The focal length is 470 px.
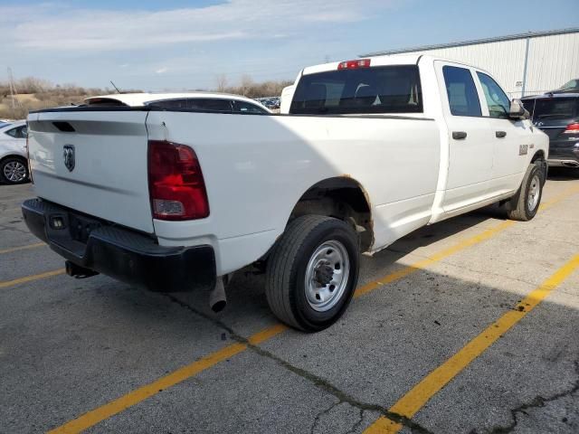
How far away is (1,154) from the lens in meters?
11.7

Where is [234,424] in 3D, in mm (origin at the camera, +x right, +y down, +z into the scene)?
(-283, 1074, 2447)

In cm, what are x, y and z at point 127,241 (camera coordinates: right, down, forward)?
(-91, 14, 265)

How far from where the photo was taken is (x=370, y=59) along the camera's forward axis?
191 inches

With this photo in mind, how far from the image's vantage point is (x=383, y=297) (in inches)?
157

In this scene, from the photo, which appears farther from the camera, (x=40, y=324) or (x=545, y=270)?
(x=545, y=270)

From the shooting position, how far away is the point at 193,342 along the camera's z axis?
331cm

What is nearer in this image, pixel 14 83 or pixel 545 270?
pixel 545 270

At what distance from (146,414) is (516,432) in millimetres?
1899

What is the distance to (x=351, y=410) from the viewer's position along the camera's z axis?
253 centimetres

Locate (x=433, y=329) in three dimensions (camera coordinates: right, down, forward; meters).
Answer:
(1.04, 0.81, 3.41)

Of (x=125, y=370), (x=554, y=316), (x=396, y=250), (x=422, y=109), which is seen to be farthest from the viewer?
(x=396, y=250)

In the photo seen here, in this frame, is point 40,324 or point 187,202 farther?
point 40,324

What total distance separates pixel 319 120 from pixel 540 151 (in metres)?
4.59

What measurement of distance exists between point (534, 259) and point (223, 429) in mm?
3863

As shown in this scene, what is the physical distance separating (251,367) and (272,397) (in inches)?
14.0

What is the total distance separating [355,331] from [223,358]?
96 cm

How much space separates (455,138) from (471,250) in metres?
1.46

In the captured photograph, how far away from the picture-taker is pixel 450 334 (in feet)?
10.9

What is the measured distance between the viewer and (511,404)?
2547 mm

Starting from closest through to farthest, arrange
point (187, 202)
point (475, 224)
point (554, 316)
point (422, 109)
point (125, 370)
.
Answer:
point (187, 202)
point (125, 370)
point (554, 316)
point (422, 109)
point (475, 224)

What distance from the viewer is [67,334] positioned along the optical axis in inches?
135

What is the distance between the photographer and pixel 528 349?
3102mm
